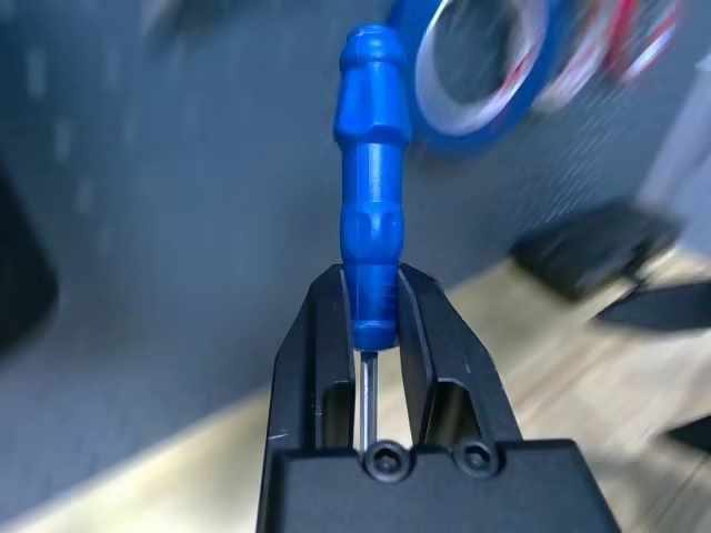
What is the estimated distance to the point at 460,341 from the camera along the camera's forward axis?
0.303 feet

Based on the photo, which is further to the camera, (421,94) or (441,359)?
(421,94)

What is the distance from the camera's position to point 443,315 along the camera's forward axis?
0.100 metres

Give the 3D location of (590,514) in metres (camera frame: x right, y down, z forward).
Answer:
(0.031, 0.032, 0.056)

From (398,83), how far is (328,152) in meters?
0.137

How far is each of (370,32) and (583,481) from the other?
11.1cm

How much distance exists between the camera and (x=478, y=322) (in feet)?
1.337

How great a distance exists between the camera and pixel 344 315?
0.100 metres

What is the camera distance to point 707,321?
0.648ft

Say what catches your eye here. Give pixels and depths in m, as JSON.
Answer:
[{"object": "small blue-handled screwdriver", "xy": [373, 167], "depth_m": 0.117}]

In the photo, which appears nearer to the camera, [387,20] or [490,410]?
[490,410]

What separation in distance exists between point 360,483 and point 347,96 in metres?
0.096

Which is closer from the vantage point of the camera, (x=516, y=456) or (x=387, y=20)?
(x=516, y=456)

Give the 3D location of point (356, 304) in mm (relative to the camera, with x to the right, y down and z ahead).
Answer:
(0, 10, 119)

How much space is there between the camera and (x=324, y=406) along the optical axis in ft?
0.267

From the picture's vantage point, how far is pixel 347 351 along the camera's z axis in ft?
0.295

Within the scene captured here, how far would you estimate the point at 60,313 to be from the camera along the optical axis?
202mm
